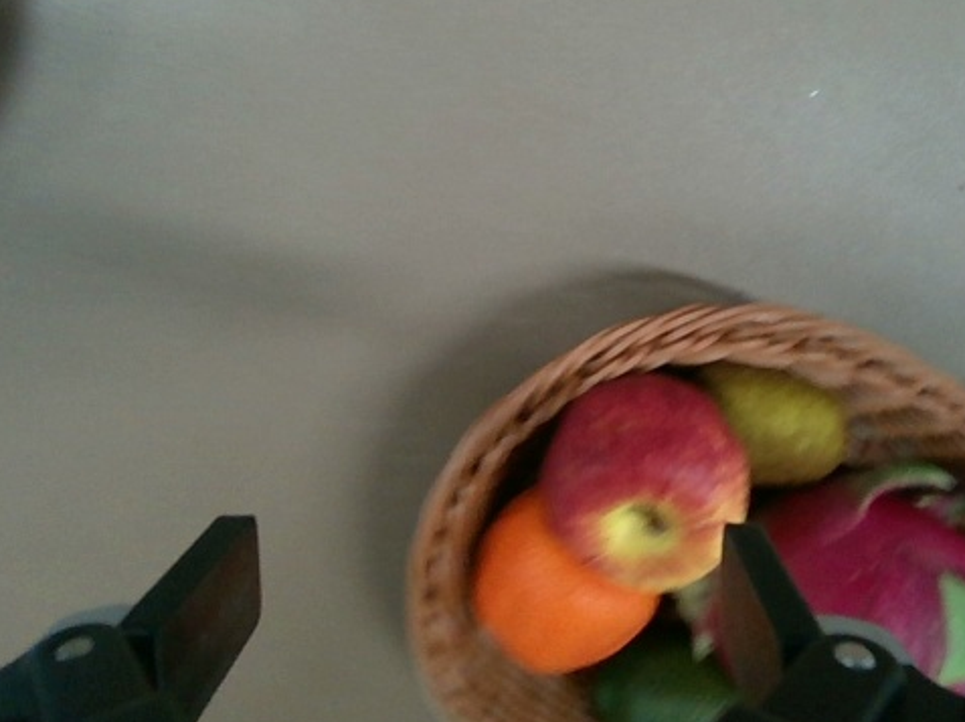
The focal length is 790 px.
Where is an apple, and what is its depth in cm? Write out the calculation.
Pixel: (644, 476)
Endpoints: (609, 576), (686, 382)
Size in the image = √((686 − 609)² + (576 − 382)²) = 209 px
True size ≈ 7.2 cm
Depth = focal length × true size ÷ size in the image = 790 × 7.2 ÷ 209 = 27.2 cm
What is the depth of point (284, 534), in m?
0.364
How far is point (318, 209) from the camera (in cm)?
33.2
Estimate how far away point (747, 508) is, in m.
0.318
